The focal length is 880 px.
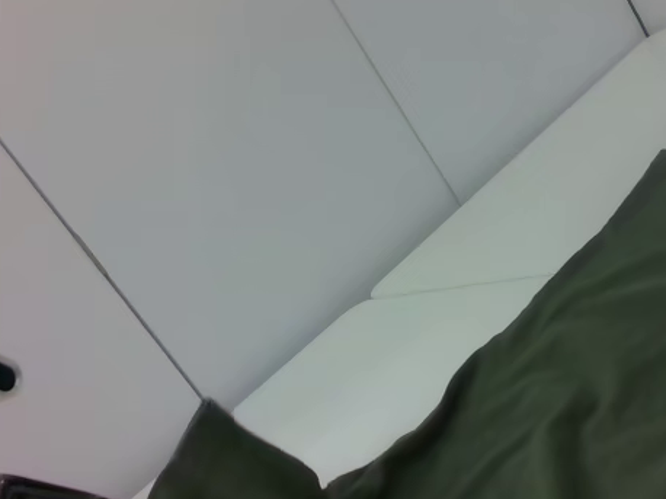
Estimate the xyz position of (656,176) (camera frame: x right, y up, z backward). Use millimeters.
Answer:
(257, 58, -694)

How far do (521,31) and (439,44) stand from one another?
0.12 m

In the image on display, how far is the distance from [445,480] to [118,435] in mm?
475

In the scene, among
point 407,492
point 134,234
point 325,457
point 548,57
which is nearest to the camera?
point 407,492

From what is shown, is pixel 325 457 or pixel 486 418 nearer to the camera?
pixel 486 418

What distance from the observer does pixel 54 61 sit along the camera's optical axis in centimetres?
86.8

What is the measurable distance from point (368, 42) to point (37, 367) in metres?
0.50

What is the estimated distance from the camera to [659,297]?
0.53m

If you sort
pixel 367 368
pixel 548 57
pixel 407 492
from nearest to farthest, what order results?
pixel 407 492 < pixel 367 368 < pixel 548 57

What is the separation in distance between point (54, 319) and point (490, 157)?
0.55 metres

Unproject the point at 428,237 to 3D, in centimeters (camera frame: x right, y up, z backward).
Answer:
(11.0, 1.4, -101.0)

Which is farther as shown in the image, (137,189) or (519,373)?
(137,189)

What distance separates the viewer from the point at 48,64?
86.5 centimetres

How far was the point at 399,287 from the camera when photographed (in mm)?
904

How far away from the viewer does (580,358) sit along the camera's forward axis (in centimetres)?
51.7

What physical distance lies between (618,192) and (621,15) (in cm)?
52.3

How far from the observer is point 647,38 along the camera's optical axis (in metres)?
1.19

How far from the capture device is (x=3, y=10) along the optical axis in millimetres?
851

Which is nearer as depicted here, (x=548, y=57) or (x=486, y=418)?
(x=486, y=418)

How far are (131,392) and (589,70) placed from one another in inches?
28.07

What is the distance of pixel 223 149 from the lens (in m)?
0.94

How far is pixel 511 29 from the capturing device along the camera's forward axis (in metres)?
1.11

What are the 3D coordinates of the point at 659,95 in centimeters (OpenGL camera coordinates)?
(34.9, 16.5, -93.5)
